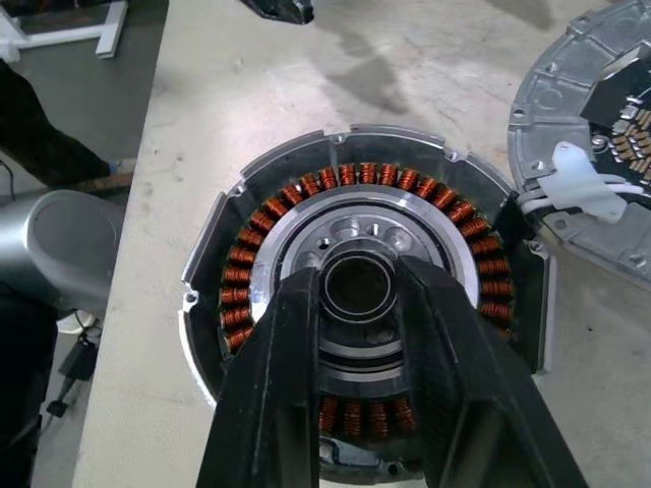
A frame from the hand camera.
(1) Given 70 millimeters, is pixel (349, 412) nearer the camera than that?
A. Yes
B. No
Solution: B.
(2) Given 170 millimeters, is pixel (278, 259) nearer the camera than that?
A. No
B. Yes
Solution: B.
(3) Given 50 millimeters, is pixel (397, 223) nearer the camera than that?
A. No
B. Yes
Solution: A.
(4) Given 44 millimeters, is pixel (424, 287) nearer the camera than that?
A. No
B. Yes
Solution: A.
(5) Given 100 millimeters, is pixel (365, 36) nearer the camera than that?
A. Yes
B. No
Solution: B.
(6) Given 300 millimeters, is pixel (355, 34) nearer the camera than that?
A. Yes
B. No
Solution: A.
